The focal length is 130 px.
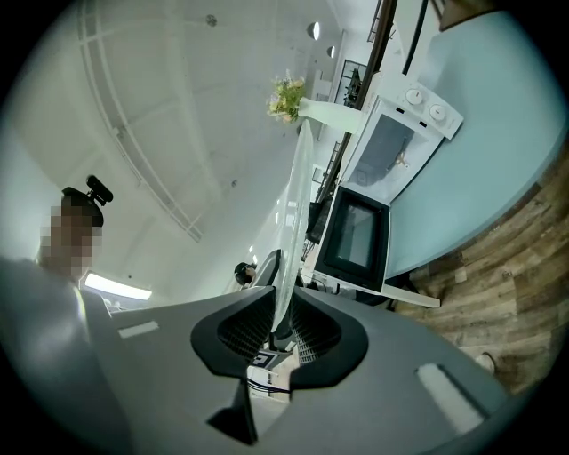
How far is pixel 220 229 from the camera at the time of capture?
126.76 inches

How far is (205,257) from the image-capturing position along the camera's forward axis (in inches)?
116.24

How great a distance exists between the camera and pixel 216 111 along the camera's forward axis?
2205mm

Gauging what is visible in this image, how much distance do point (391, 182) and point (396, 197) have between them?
66 millimetres

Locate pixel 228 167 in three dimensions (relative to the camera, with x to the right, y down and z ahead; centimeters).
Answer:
(-149.6, -142.0, 324.0)

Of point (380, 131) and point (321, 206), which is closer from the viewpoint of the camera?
point (380, 131)

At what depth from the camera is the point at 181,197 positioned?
7.743ft

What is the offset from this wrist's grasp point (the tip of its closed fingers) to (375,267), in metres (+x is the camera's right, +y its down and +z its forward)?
(0.297, 0.096, 0.263)

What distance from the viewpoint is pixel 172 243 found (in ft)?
7.706

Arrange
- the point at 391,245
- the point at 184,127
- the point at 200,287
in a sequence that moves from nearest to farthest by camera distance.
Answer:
the point at 391,245 < the point at 184,127 < the point at 200,287

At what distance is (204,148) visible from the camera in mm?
2433

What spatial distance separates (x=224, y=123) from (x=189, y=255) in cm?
321.7

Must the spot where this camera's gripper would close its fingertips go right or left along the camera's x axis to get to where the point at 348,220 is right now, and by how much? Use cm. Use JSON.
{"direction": "right", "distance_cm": 22.9}

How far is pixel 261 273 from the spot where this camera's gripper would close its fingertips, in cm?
9.5

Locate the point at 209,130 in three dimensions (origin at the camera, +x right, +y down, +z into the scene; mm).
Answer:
(-1603, -1938, 2303)

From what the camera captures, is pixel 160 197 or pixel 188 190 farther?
pixel 188 190

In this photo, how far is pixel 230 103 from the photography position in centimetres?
236.6

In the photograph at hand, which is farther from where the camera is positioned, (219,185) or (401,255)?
(219,185)

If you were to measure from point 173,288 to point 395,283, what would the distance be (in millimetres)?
3991

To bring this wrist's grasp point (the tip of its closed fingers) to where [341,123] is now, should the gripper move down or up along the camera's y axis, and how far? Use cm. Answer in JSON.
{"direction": "up", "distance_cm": 42.1}

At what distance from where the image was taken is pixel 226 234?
3262 mm

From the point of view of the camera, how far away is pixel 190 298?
2.602 m

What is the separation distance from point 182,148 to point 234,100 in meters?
1.678

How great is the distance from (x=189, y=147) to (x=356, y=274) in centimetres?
318.1

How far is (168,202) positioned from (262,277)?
2877 mm

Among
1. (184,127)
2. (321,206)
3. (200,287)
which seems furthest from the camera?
(200,287)

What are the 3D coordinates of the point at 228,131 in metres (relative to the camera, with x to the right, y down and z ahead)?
(-1.365, -2.150, 2.733)
